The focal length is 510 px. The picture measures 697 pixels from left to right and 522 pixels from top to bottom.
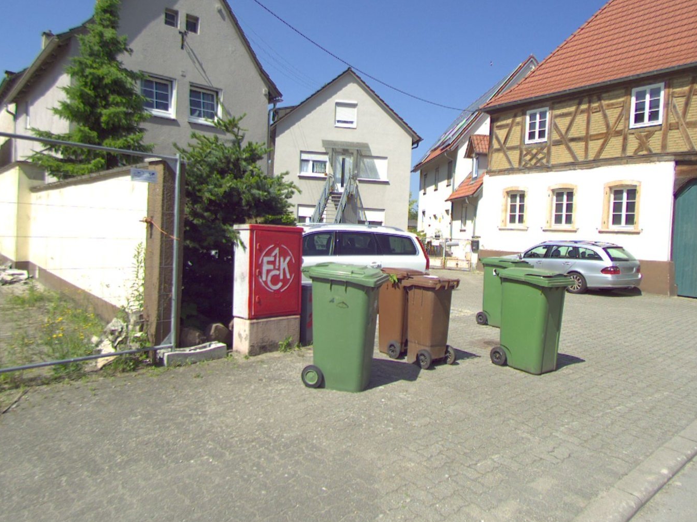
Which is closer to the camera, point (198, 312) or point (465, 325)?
point (198, 312)

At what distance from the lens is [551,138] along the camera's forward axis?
60.2ft

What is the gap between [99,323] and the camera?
596 centimetres

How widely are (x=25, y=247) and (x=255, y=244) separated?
330 inches

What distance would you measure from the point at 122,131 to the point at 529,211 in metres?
14.2

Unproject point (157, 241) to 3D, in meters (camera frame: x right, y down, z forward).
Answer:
(-1.91, -0.18, 5.06)

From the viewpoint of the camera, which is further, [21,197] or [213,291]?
[21,197]

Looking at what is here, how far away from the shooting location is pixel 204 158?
5.71m

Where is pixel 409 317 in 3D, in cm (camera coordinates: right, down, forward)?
(67, 60, 576)

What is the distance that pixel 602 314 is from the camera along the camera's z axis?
33.7 feet

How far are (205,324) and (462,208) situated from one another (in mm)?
26480

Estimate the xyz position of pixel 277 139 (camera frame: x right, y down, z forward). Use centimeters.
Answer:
(-366, -607, 2624)

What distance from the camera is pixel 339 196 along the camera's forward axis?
88.2 ft

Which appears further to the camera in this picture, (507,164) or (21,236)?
(507,164)

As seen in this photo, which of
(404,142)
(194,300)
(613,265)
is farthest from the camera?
(404,142)

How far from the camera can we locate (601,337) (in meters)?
7.74

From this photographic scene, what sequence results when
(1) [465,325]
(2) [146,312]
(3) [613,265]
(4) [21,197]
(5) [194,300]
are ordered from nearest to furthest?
(2) [146,312]
(5) [194,300]
(1) [465,325]
(4) [21,197]
(3) [613,265]

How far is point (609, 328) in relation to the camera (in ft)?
28.2

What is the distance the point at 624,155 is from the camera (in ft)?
53.2

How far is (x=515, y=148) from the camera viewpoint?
19.6 meters

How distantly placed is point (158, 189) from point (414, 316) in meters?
2.94

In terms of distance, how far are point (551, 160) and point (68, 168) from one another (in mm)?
15391

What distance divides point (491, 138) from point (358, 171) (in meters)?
8.25
